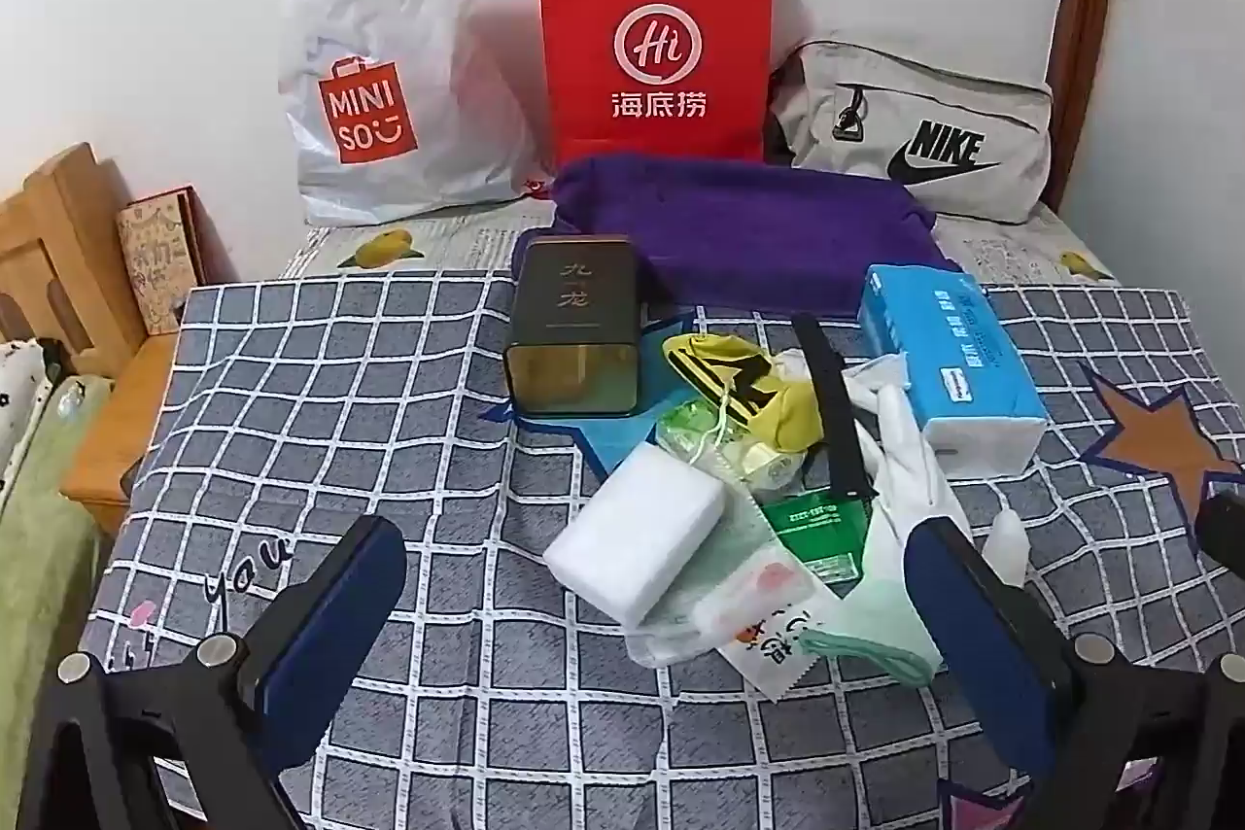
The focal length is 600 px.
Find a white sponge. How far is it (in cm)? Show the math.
Position in the image: (626, 546)
Edge pixels: (593, 497), (683, 564)
Size in the image = sqrt((683 - 593)^2 + (564 - 497)^2) = 112 px
True size: about 5.3 cm
Depth = focal length * true size / size in the image = 600 * 5.3 / 112 = 28.4 cm
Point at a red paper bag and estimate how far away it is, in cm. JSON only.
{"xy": [653, 19], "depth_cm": 51.6}
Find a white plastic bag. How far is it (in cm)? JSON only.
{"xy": [404, 121], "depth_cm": 47.7}
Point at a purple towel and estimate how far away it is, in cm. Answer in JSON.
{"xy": [723, 234], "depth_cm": 54.0}
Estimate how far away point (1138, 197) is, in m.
0.596
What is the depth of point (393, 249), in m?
0.529
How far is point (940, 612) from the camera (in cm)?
8.8
